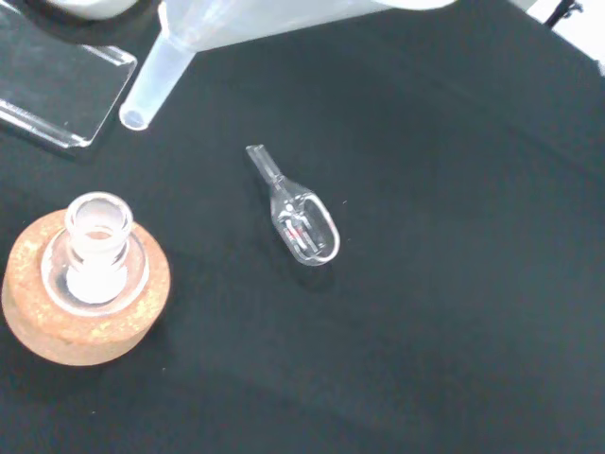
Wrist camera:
Operator: how much farther is the surface at [587, 211] compared to the surface at [480, 293]
Robot: 0.174m
Operator: In this picture, how far from the camera is the surface at [511, 195]?
Robot: 0.605m
Operator: is the surface at [328, 52] nearer to camera compared to the surface at [467, 299]
Robot: no
Operator: Estimate the camera's range to the surface at [53, 312].
Robot: 0.276m
Operator: Could you estimate how far the surface at [566, 96] is from the camera?
Robot: 0.781m
Operator: In three-dimensional space, how far apart are the surface at [467, 299] and the surface at [511, 195]?
Robot: 0.174m
